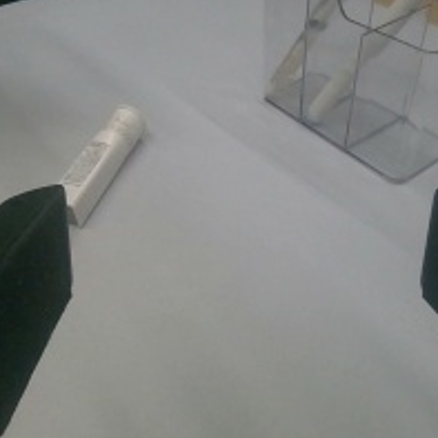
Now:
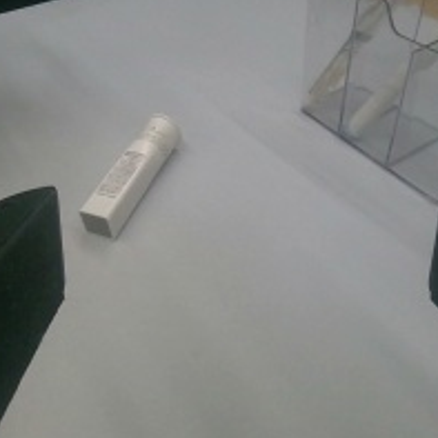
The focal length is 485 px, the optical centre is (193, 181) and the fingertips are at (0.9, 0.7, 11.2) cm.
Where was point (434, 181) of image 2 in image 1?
[391, 161]
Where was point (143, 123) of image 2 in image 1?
[108, 114]
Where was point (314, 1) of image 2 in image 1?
out of view
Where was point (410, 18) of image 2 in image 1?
[362, 6]
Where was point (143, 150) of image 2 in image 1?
[108, 141]
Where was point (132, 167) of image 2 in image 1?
[97, 157]
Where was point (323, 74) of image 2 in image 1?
[283, 63]
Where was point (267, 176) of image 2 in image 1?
[231, 162]
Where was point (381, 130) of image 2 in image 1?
[340, 114]
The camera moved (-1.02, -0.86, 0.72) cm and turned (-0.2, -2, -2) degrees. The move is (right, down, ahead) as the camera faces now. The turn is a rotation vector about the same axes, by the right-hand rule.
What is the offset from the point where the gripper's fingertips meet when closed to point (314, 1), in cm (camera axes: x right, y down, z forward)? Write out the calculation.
In image 1: out of view, so can't triangulate
Depth ≈ 29.5 cm
Right of the camera ≈ 7.4 cm
Down from the camera ≈ -11.1 cm
From the fingertips = (right, down, depth) - fingertips = (7.4, -11.1, 29.5) - (0.9, 0.7, 11.2) = (6.5, -11.8, 18.3) cm
Between the fingers? no
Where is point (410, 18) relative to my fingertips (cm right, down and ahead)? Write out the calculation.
In image 1: (362, 6)
Lens distortion: small
Without the rotation = (362, 6) rotated by (0.2, 2, 2) degrees = (388, 8)
Shift in x = 388 - 410 = -22 px
Pixels from centre = 388 - 193 = 195 px
Depth = (focal length · move right - pixels from centre · move ahead) / shift = (485 · (-1.02) - 195 · 0.72) / (-22) = (-494.7 - 140.4) / (-22) = -635.1 / (-22) = 28.9 cm
Right of the camera = (x - centre x) · depth / focal length = (410 - 193) · 28.9 / 485 = 12.9 cm
Down from the camera = (y - centre y) · depth / focal length = (18 - 181) · 28.9 / 485 = -9.7 cm
From the fingertips = (right, down, depth) - fingertips = (12.9, -9.7, 28.9) - (0.9, 0.7, 11.2) = (12.0, -10.4, 17.7) cm
Between the fingers? no
